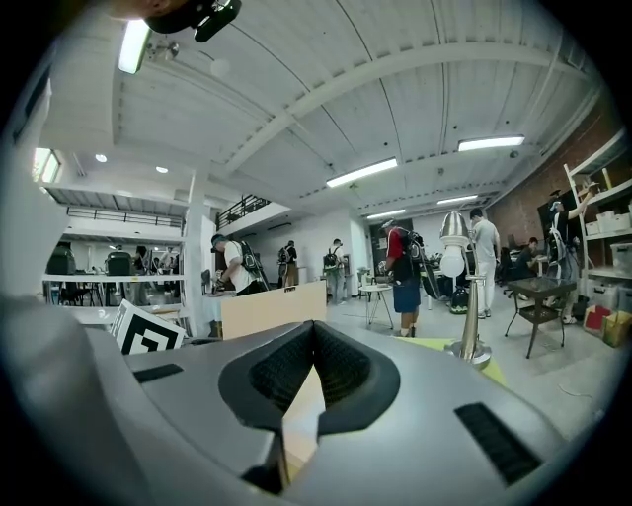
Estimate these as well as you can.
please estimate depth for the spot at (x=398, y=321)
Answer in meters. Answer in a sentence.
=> The estimated depth of the spot at (x=398, y=321) from the camera is 2.144 m.
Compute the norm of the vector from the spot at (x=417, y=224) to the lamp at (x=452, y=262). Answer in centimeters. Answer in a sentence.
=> As the crow flies, the spot at (x=417, y=224) to the lamp at (x=452, y=262) is 523.9 cm.
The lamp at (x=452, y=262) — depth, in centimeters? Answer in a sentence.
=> From the viewpoint of this photo, the lamp at (x=452, y=262) is 23.1 cm away.
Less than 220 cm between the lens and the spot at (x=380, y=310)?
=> no
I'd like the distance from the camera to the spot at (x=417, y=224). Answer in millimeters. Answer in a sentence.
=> The depth of the spot at (x=417, y=224) is 4365 mm.
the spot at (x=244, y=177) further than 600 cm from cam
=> no
